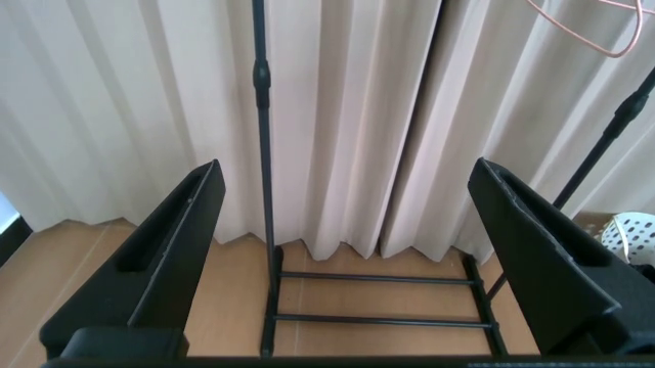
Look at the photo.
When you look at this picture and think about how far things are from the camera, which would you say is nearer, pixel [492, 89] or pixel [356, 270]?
pixel [492, 89]
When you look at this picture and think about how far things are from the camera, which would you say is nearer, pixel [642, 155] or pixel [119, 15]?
pixel [119, 15]
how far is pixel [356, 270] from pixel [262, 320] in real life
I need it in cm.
39.7
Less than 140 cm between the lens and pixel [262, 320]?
yes
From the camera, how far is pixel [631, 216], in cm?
116.0
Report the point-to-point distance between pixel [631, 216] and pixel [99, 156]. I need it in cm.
184.3
